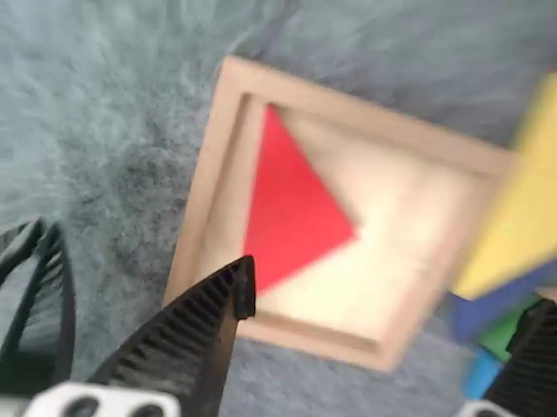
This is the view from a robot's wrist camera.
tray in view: Yes.
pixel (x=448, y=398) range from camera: 21.9cm.
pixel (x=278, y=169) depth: 16.3cm.
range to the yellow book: Yellow book not visible.
